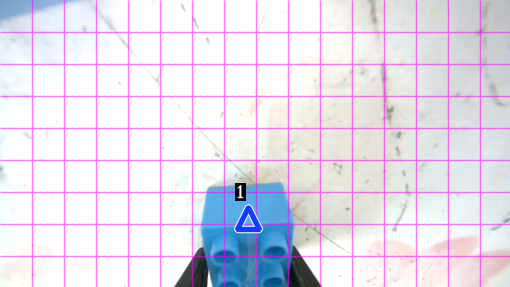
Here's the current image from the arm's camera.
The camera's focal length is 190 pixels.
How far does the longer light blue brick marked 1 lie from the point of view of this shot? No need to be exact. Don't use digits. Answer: seven centimetres
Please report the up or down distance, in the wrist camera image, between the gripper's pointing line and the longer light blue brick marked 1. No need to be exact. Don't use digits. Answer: up by four centimetres
